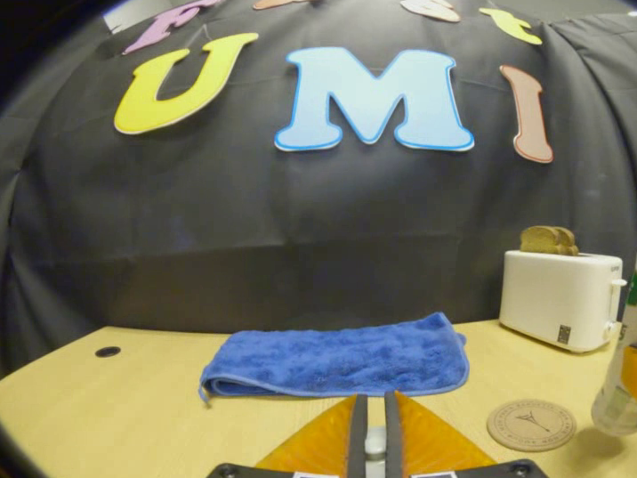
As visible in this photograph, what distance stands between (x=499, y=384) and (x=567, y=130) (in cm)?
79.0

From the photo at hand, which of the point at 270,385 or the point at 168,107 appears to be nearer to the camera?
the point at 270,385

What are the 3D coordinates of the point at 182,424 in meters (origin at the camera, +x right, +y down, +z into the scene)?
(-0.169, 0.220, 0.230)

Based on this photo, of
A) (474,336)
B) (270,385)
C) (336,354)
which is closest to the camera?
(270,385)

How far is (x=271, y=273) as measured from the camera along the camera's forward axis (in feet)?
1.789

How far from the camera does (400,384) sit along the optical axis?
0.996 ft

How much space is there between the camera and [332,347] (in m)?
0.398

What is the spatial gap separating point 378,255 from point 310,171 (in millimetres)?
226

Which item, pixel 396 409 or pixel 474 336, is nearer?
pixel 396 409

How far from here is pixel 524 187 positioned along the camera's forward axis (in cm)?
53.1

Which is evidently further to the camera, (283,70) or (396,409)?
(283,70)

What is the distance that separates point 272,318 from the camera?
0.550 m

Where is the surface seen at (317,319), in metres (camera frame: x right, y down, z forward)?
(-0.006, 0.177, 0.547)

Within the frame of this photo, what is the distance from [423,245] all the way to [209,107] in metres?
0.582

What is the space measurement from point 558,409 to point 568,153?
737 millimetres

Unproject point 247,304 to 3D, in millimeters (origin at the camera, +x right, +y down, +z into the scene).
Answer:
(-145, 143, 550)

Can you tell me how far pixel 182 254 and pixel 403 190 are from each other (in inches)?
18.26

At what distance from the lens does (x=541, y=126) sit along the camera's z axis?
53.1cm

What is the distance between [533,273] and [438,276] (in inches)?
7.67

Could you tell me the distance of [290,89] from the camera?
0.551 m

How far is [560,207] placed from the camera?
529mm

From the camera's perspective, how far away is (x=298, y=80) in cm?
55.1

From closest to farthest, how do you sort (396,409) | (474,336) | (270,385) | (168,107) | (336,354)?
(396,409), (270,385), (336,354), (474,336), (168,107)
